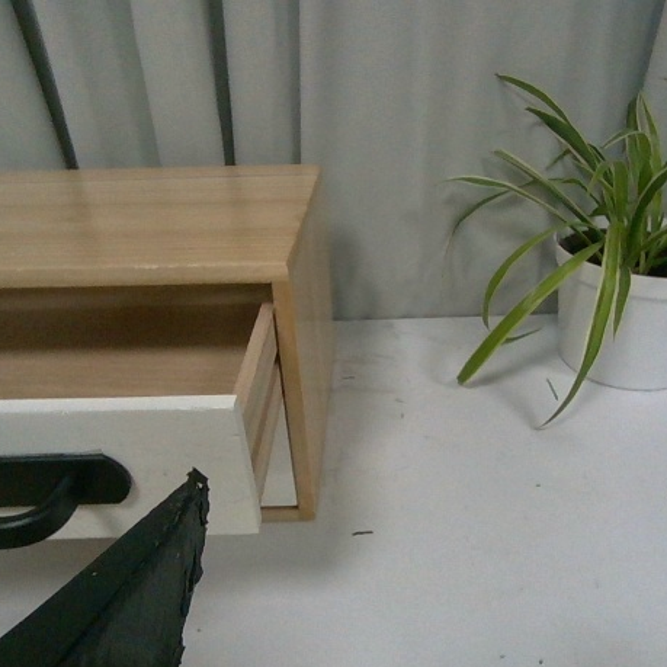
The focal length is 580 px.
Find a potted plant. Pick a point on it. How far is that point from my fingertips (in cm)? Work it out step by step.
Where the fingertips would meet: pixel (418, 485), depth ≈ 10.0 cm
Potted plant: pixel (631, 253), depth ≈ 52.4 cm
Forward = object depth − fingertip depth = 52.4 − 10.0 = 42.4 cm
Right of the fingertips ≈ 22.8 cm
Down from the fingertips ≈ -11.6 cm
Distance = √(forward² + right² + down²) = √(42.4² + 22.8² + (-11.6)²) = 49.5 cm
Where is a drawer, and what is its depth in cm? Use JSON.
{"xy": [157, 378], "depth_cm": 37.5}
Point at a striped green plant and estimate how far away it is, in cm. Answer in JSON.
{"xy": [615, 180], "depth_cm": 52.2}
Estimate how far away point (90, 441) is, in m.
0.243
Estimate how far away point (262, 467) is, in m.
0.293
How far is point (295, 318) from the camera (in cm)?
34.9
